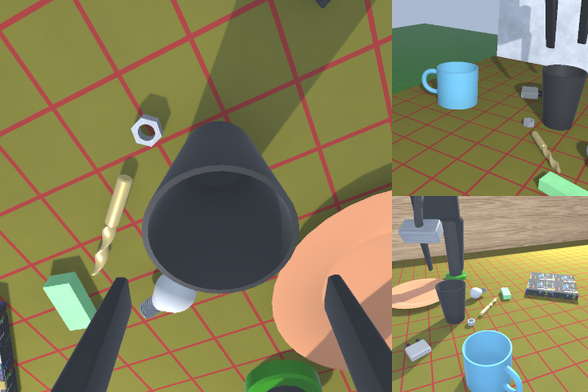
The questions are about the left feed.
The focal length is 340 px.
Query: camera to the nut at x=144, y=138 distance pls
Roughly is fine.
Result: ~25 centimeters.
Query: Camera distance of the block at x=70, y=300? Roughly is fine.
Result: ~32 centimeters.
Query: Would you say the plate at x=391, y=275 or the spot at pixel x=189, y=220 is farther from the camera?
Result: The plate at x=391, y=275.
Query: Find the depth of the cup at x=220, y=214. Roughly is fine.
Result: ~24 centimeters.
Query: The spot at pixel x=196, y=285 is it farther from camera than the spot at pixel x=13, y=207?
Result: No.
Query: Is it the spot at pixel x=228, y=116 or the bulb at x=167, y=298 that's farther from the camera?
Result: The bulb at x=167, y=298.
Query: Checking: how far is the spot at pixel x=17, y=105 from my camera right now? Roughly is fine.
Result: ~25 centimeters.
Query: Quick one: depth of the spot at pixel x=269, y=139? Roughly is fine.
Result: ~25 centimeters.
